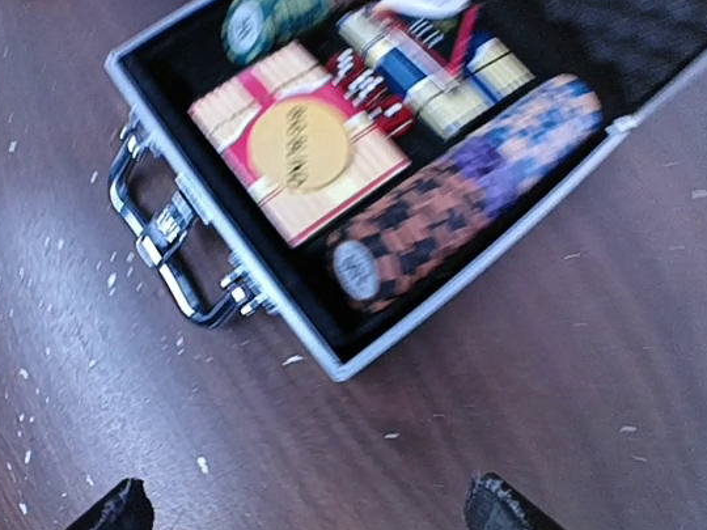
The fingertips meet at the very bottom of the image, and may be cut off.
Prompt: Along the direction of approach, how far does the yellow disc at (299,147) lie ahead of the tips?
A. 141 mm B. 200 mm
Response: A

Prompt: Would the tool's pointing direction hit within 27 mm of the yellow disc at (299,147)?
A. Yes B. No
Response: B

